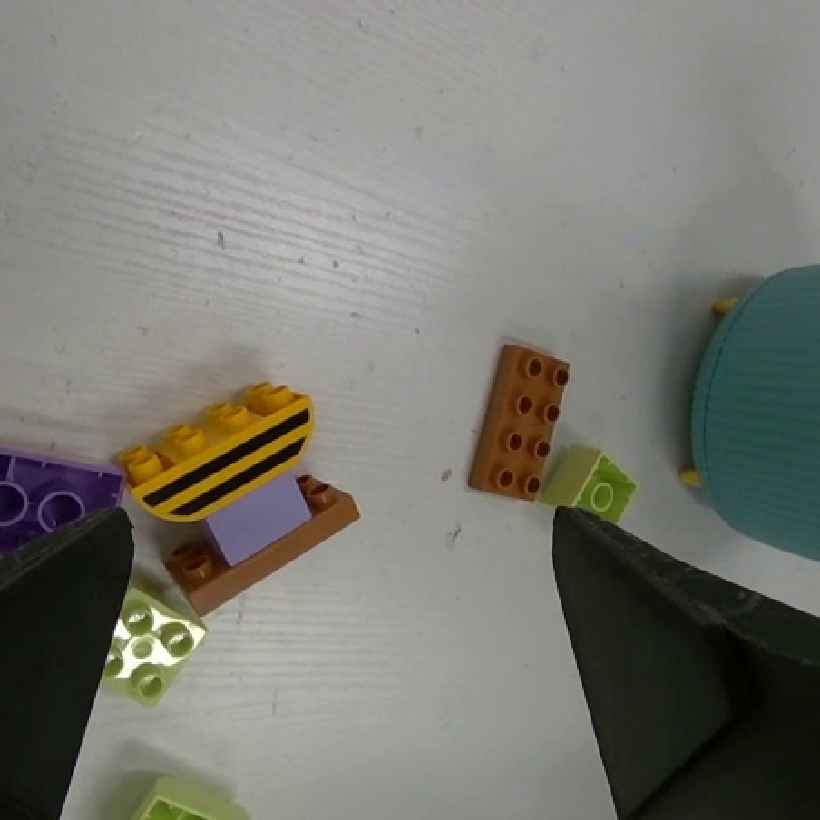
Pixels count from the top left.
[request] The teal divided bowl located at (817, 390) is on the left or the right of the end effector? Answer in a sentence.
[reply] For alignment with the teal divided bowl located at (817, 390), the direction of travel is right.
[request] Is the purple lego located at (273, 508) right of the gripper or left of it? Answer in a sentence.
[reply] In the photo, the purple lego located at (273, 508) is found to the left of the gripper.
